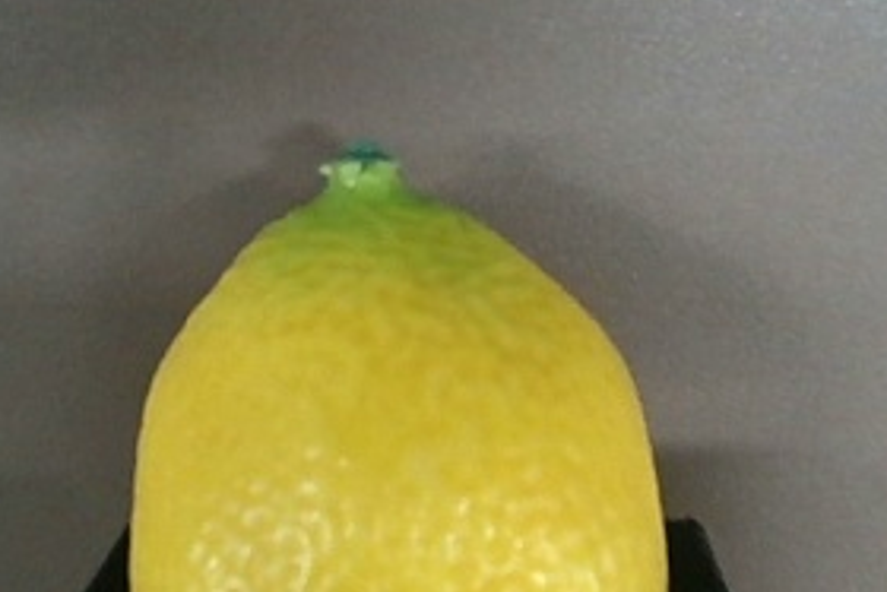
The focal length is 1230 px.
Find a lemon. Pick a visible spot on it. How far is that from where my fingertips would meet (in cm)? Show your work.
Where the fingertips would meet: pixel (417, 568), depth ≈ 16.4 cm
Lemon: pixel (403, 536), depth ≈ 11.1 cm
Ahead = object depth - fingertip depth = 11.1 - 16.4 = -5.3 cm
Right of the fingertips ≈ 0.2 cm
Down from the fingertips ≈ -2.2 cm
Total distance = √(ahead² + right² + down²) = √((-5.3)² + 0.2² + (-2.2)²) = 5.7 cm
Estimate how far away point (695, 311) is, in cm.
16.6
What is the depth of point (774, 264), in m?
0.165
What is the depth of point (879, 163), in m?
0.163
